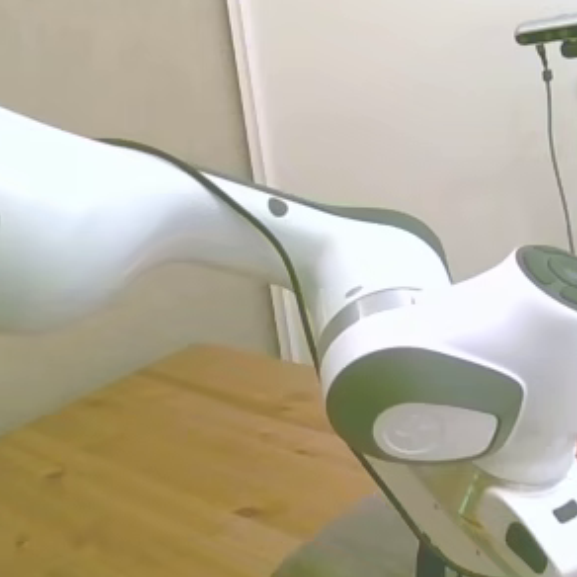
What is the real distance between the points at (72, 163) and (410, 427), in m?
0.223
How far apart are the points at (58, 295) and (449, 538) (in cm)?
34.9
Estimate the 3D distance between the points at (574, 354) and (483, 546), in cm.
18.4
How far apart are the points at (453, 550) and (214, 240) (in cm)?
28.6
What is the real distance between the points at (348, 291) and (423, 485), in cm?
19.4
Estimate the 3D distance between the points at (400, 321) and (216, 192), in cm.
13.5
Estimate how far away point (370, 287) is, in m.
0.453
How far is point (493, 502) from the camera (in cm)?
48.1
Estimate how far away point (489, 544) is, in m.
0.527
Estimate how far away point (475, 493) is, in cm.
48.9
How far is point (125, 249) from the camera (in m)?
0.384
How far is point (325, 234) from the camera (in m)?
0.500
